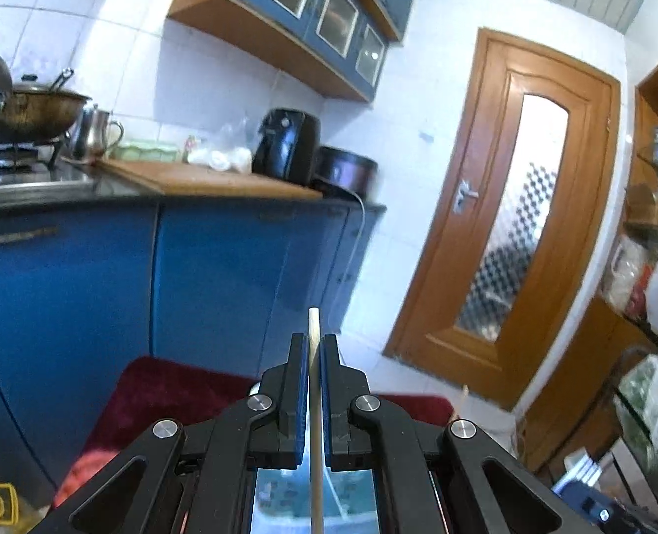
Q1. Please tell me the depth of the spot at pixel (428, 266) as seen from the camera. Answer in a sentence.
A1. The distance from the camera to the spot at pixel (428, 266) is 1506 mm.

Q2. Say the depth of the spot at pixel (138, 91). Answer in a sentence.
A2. The range from the camera to the spot at pixel (138, 91) is 720 mm.

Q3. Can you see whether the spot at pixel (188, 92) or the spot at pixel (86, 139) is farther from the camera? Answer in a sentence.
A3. Between the spot at pixel (188, 92) and the spot at pixel (86, 139), the greater distance from the camera belongs to the spot at pixel (188, 92).

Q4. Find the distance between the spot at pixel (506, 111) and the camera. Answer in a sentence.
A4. The spot at pixel (506, 111) sits 1186 mm from the camera.

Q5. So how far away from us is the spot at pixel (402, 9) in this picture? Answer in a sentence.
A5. The image puts the spot at pixel (402, 9) at a depth of 1164 mm.

